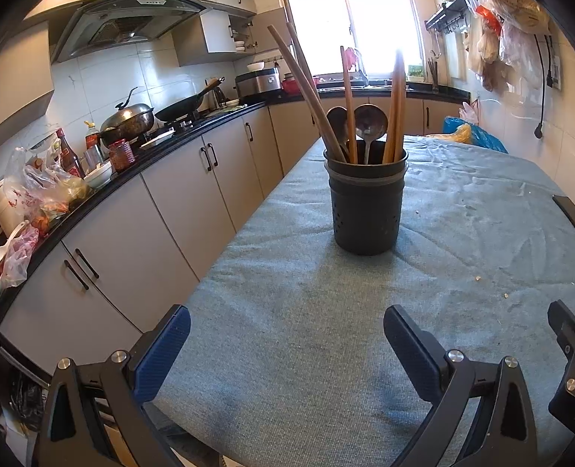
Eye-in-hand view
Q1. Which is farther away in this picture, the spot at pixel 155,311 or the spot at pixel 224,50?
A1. The more distant is the spot at pixel 224,50.

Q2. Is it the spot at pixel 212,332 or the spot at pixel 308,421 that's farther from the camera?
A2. The spot at pixel 212,332 is the farther one.

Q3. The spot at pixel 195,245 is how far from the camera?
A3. 1.035 m.

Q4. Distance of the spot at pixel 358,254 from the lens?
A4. Estimated at 0.231 m.

